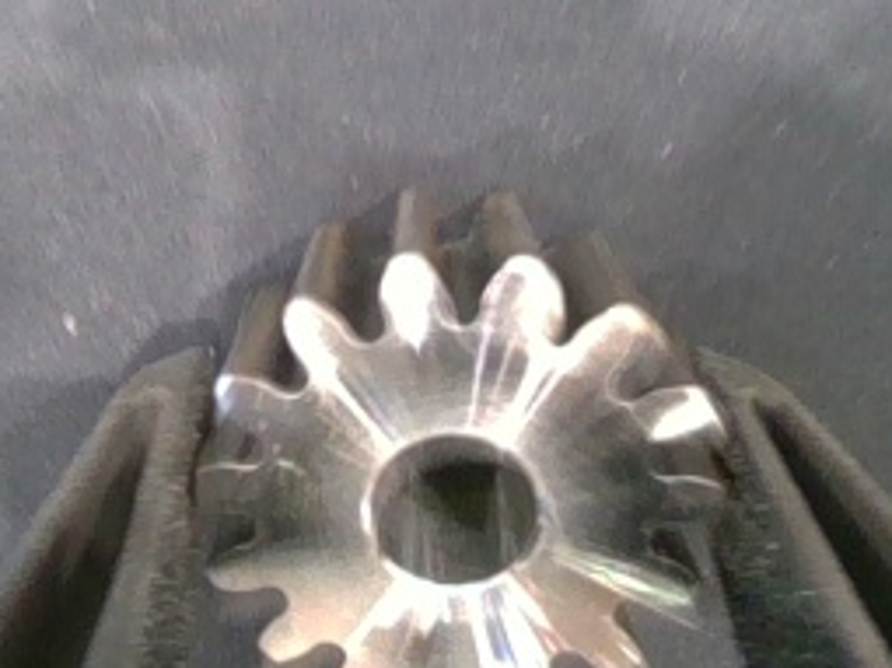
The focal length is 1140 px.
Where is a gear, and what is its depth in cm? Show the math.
Location: (459, 487)
Endpoints: (249, 309), (623, 626)
Size in pixels = sqrt((623 - 249)^2 + (626 - 309)^2) = 490 px
Actual size ≈ 4.8 cm
Depth = focal length * actual size / size in pixels = 1140 * 4.8 / 490 = 11.2 cm
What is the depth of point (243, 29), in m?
0.120
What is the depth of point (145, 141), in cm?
12.5
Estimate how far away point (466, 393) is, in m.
0.099
